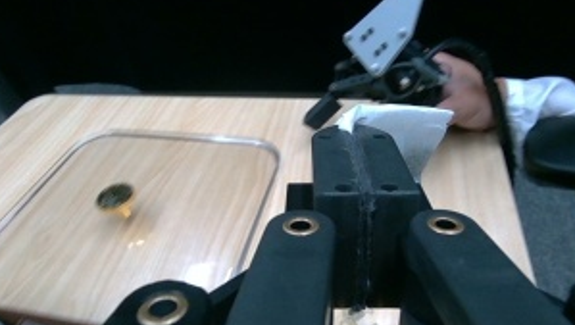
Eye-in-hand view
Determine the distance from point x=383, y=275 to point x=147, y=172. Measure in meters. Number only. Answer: 0.401
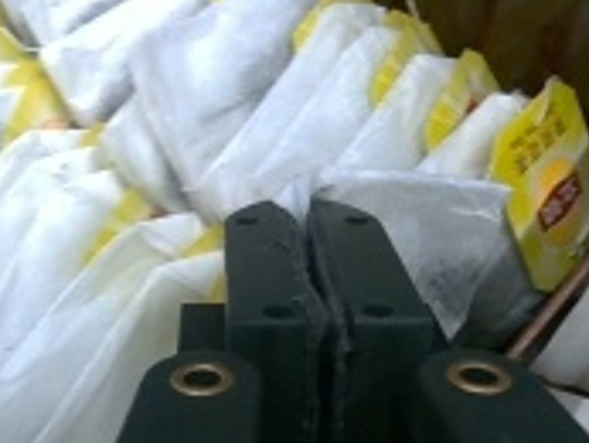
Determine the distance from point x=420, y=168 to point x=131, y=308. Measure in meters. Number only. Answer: 0.055
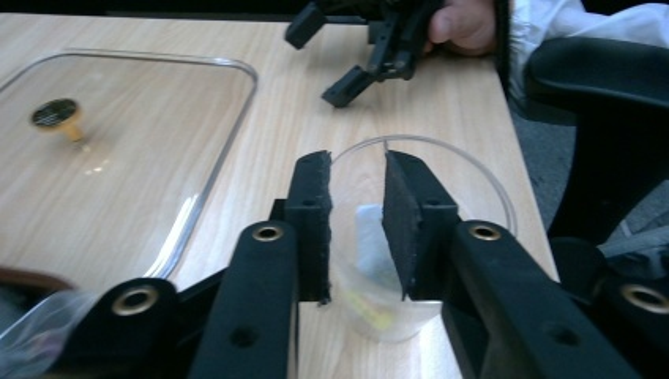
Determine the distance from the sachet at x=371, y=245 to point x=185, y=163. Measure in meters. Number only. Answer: 0.176
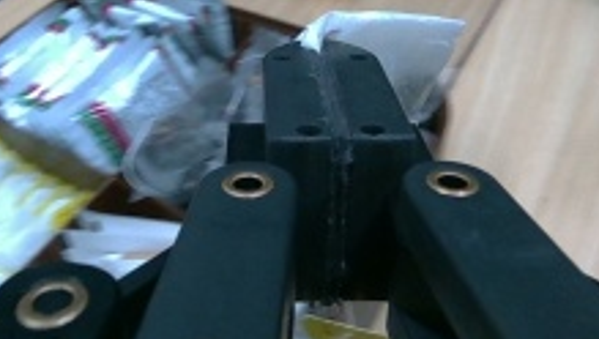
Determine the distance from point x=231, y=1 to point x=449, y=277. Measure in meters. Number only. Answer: 0.420
